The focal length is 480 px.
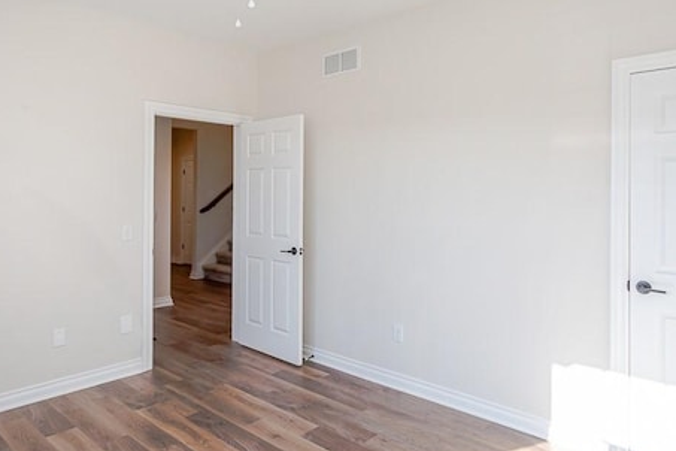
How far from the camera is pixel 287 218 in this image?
412cm

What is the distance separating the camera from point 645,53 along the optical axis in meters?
2.38

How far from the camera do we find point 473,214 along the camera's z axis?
3.11 m

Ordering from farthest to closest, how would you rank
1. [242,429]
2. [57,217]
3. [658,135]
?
1. [57,217]
2. [242,429]
3. [658,135]

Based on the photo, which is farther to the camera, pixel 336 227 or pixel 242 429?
pixel 336 227

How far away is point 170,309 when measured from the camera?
6037mm

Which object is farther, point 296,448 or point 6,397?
point 6,397

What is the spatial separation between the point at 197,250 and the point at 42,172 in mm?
4654

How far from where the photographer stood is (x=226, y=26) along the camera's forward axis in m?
3.91

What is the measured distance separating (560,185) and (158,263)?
5.07 meters

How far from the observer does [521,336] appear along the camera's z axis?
2905mm

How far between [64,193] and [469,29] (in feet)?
9.97

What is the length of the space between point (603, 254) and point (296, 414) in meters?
2.11

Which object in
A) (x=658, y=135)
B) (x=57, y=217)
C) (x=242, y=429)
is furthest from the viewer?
(x=57, y=217)

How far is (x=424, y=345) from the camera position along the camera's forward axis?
11.2 ft

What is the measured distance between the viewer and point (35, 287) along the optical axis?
3.46 m

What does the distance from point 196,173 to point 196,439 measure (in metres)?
5.91

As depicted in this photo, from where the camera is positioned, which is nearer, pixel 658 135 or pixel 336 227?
pixel 658 135

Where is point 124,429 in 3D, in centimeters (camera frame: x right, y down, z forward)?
(-127, 122, 302)

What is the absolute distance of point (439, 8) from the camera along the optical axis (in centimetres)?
324

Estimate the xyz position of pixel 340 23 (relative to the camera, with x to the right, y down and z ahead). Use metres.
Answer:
(0.03, -1.58, 3.72)

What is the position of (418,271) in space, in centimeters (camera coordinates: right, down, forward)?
(58, 32, 344)

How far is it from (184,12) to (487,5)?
220 centimetres
